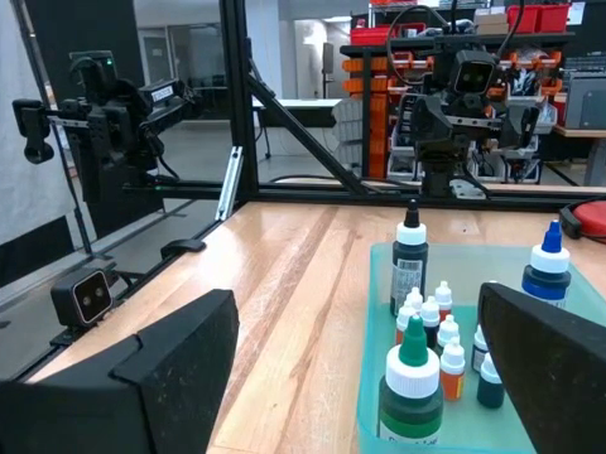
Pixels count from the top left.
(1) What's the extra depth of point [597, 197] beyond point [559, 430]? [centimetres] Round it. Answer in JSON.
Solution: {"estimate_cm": 61}
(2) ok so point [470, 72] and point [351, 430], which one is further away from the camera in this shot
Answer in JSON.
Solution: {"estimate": "point [470, 72]"}
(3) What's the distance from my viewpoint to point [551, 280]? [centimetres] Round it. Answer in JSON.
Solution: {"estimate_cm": 29}
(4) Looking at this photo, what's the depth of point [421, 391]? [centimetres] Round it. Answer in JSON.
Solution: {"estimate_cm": 21}
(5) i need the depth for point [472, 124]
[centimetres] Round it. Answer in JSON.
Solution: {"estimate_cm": 54}
